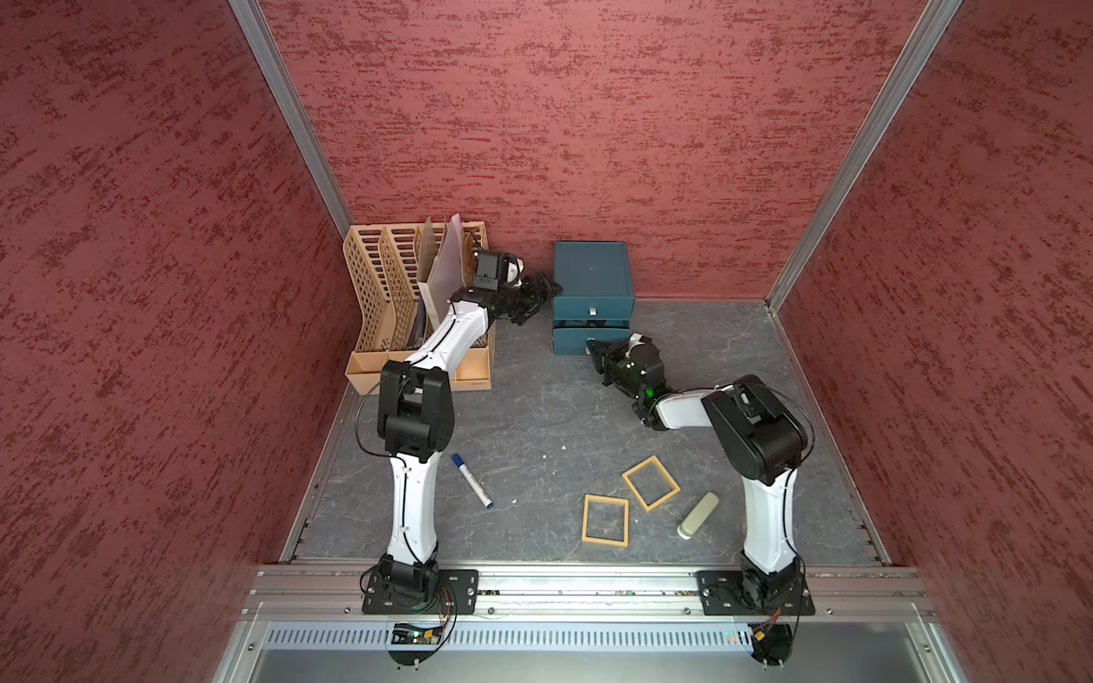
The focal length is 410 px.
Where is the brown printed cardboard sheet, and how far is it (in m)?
(429, 242), 0.986 m
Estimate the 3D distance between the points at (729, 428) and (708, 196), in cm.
65.4
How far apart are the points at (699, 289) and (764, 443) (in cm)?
77.2
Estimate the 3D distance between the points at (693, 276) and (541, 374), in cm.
53.7
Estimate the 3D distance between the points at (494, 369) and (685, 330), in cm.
54.4
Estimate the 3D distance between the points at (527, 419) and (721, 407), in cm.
52.2
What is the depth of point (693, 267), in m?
1.183
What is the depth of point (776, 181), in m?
0.977
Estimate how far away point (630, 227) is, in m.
1.075
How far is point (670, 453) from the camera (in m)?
0.936
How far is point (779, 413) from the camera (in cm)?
57.7
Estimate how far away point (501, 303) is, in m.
0.784
